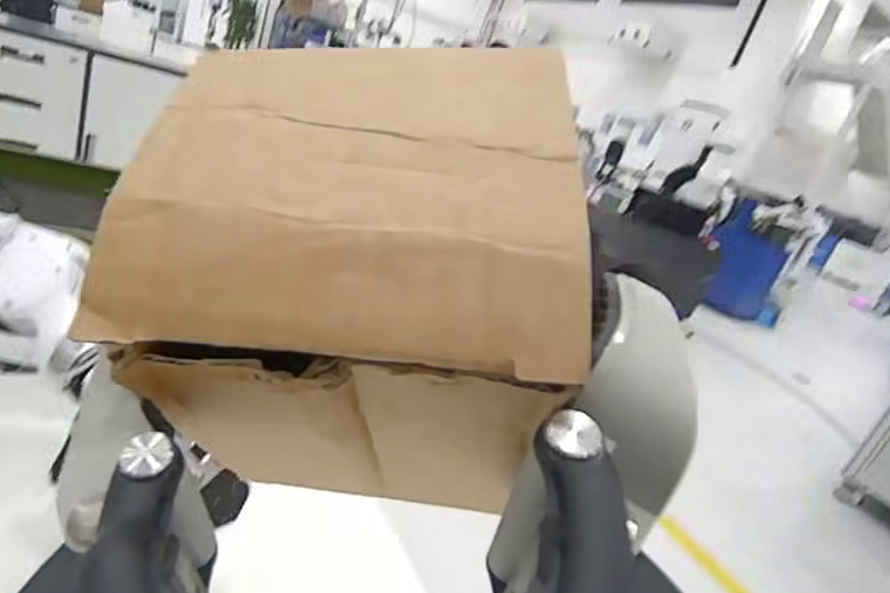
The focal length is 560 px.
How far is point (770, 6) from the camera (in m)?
5.864
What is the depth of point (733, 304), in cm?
419.7
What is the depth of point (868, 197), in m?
5.961
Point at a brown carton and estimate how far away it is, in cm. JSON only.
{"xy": [365, 227], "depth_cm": 8.3}
